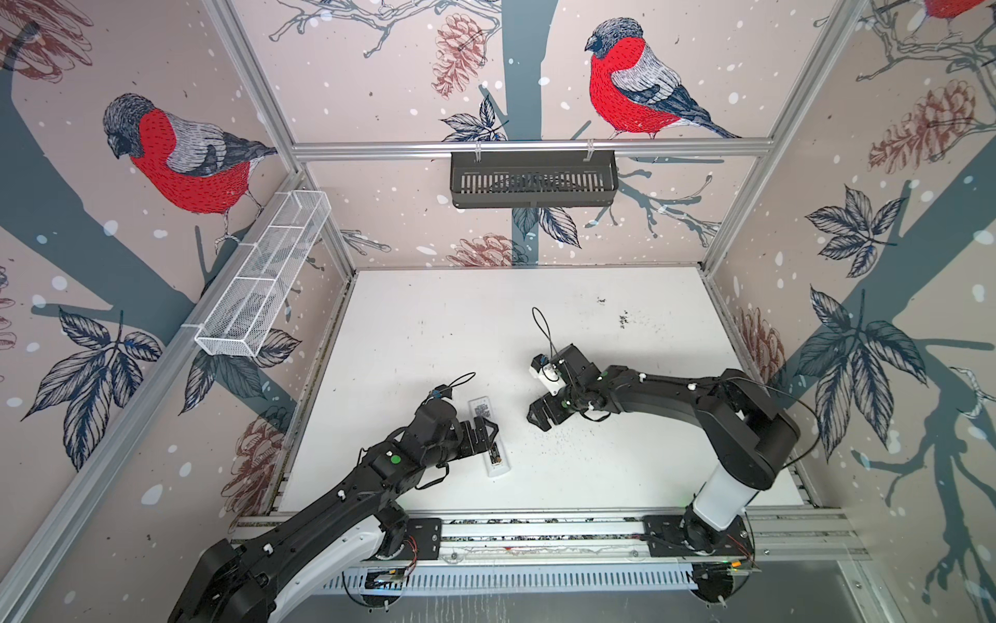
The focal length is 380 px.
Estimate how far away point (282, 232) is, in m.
0.904
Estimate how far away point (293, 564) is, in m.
0.461
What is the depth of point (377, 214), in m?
1.138
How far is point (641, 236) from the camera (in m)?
1.217
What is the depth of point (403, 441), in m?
0.645
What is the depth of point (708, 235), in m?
1.204
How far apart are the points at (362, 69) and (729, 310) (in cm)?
120.4
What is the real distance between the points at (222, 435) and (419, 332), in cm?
49.6
